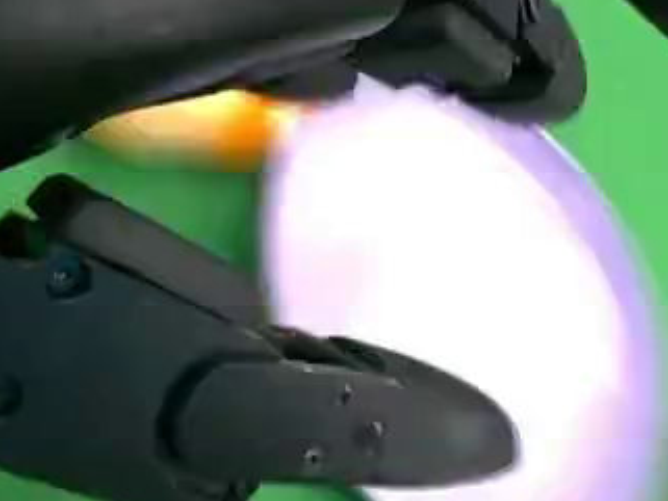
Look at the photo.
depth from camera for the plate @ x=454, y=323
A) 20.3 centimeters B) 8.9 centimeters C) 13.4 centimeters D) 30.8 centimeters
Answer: D) 30.8 centimeters
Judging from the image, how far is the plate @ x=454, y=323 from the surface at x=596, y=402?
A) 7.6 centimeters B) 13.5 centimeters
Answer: A) 7.6 centimeters
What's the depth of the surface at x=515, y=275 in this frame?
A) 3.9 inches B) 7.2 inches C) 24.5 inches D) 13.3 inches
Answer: D) 13.3 inches
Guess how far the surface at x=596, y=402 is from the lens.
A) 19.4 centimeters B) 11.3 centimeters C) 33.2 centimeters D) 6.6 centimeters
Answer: C) 33.2 centimeters
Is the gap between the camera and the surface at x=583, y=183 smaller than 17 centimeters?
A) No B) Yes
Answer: A) No
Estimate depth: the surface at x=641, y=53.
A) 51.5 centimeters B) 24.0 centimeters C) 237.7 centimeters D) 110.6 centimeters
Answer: A) 51.5 centimeters
